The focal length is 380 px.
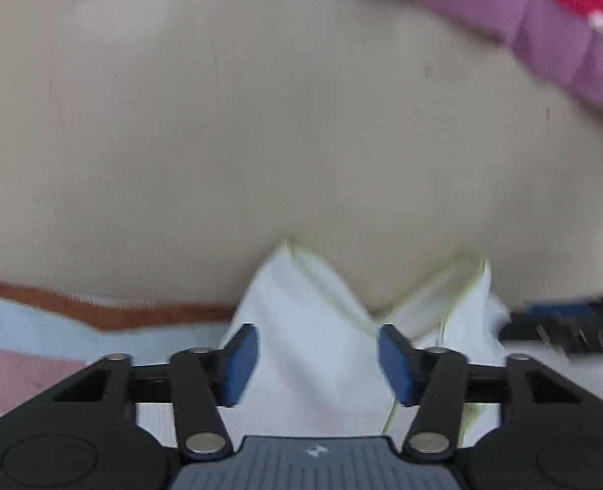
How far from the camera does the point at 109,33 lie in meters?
0.133

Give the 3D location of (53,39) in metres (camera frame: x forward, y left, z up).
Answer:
(0.127, 0.113, 0.094)

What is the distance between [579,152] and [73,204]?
0.308 m

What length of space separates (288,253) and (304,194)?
0.121 ft

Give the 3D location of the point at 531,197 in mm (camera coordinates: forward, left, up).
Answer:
(214, -147, 32)

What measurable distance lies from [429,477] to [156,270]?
0.622 feet

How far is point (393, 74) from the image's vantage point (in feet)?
0.527

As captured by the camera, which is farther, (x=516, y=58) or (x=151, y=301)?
(x=151, y=301)

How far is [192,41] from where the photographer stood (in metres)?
0.142

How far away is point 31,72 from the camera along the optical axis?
134mm

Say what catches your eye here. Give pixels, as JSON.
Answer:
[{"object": "thin green hem", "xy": [333, 293]}]

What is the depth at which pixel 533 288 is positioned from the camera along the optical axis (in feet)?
0.893

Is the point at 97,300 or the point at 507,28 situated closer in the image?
the point at 507,28

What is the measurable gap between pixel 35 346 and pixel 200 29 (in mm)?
186

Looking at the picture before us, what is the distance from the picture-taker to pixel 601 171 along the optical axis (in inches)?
8.31

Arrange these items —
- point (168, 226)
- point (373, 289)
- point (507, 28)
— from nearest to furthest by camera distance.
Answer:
point (507, 28) < point (168, 226) < point (373, 289)

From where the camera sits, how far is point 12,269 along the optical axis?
19.3 centimetres

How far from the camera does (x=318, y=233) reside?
209 millimetres
